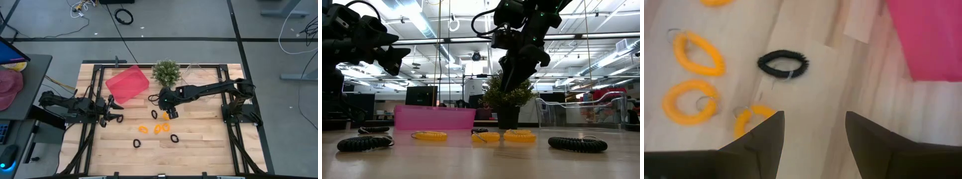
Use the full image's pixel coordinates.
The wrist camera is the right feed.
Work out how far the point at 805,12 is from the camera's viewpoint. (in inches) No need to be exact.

Around 9 in.

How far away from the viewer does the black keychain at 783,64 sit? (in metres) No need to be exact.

Close to 0.21 m.

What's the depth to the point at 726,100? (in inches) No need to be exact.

Maybe 7 in.

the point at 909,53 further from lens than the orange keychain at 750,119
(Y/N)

Y.

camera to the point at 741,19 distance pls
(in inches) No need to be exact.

It's about 8 in away.

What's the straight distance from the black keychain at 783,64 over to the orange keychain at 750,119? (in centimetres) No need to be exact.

approx 8 cm

